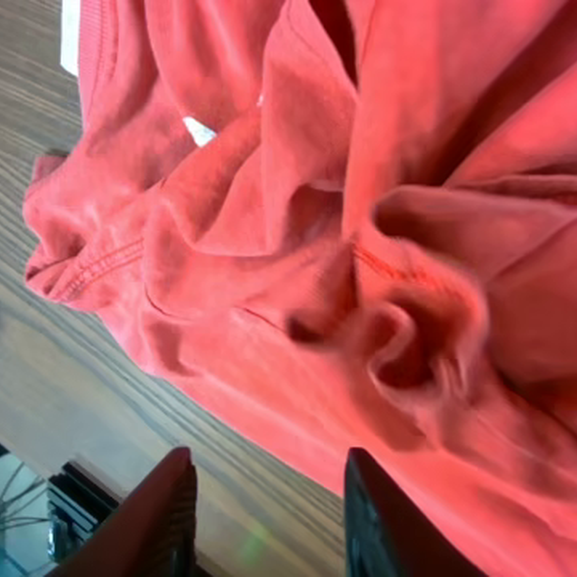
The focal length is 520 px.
Q: Suppose you drive the end effector forward by 1.2 inches. Would you still come up short of the red fabric at (444, 274)? Return JSON.
A: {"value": true}
Q: Horizontal and vertical move so the jaws point at the red fabric at (444, 274) (inches)? Return JSON. Count right and up as positive.
A: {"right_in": 1.9, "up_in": 0.5}
